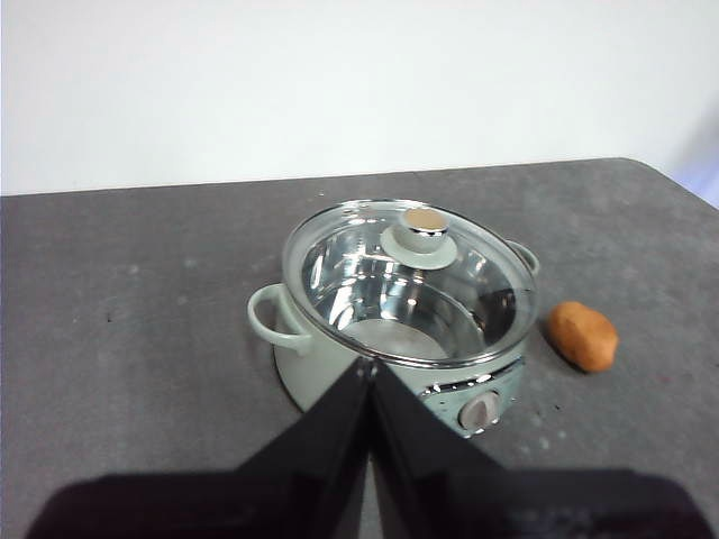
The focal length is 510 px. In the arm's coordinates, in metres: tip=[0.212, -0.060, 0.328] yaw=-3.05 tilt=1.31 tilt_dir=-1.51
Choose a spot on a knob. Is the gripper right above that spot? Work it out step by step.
Knob: at (480, 412)
Where the gripper would land: below the image
Gap right in the image ≈ 0.122 m
Gap up in the image ≈ 0.180 m
Image right, in the arm's axes = (cos(yaw), sin(yaw)) = (cos(-3.05), sin(-3.05)) = (-0.996, -0.091)
Image up, in the arm's axes = (-sin(yaw), cos(yaw)) = (0.091, -0.996)
Move = gap right × image right + gap up × image up = 0.122 × (-0.996, -0.091) + 0.180 × (0.091, -0.996) = (-0.105, -0.190) m
New position = tip + move = (0.212, -0.060) + (-0.105, -0.190) = (0.107, -0.250) m
Distance to move = √((-0.105)² + (-0.190)²) = 0.217 m
Lined up (within 0.02 m)? 0.217 ≥ 0.02, so no
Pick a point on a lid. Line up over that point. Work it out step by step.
Lid: at (406, 281)
Where the gripper would land: below the image
Gap right in the image ≈ 0.074 m
Gap up in the image ≈ 0.368 m
Image right, in the arm's axes = (cos(yaw), sin(yaw)) = (cos(-3.05), sin(-3.05)) = (-0.996, -0.091)
Image up, in the arm's axes = (-sin(yaw), cos(yaw)) = (0.091, -0.996)
Move = gap right × image right + gap up × image up = 0.074 × (-0.996, -0.091) + 0.368 × (0.091, -0.996) = (-0.040, -0.373) m
New position = tip + move = (0.212, -0.060) + (-0.040, -0.373) = (0.172, -0.433) m
Distance to move = √((-0.040)² + (-0.373)²) = 0.375 m
Lined up already (within 0.02 m)? 0.375 ≥ 0.02, so no
